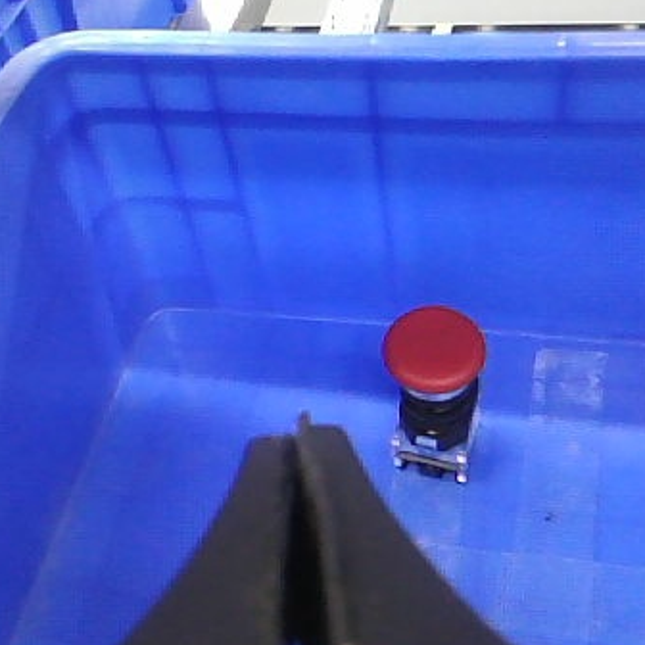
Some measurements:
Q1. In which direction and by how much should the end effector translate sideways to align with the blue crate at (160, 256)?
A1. Left: 2.3 inches.

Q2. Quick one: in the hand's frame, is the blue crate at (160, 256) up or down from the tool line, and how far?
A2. Down: 3.6 inches.

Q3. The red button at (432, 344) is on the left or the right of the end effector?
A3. Right.

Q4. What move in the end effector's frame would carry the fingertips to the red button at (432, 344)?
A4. Right: 2.2 inches; down: 3.4 inches; forward: 8.5 inches.

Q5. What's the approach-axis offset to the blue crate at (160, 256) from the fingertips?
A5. 12.6 inches.

